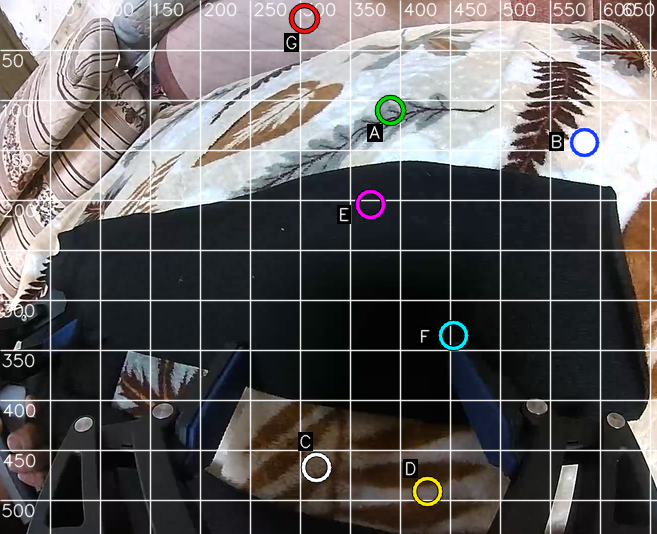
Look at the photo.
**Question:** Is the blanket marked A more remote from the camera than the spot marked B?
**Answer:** Yes.

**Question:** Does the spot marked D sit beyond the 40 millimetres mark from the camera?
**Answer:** Yes.

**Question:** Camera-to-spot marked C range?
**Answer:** Approximately 99 millimetres.

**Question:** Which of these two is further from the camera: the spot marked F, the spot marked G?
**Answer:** The spot marked G.

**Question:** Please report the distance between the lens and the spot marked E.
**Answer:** Approximately 137 millimetres.

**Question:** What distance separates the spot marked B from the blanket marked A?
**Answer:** Approximately 141 millimetres.

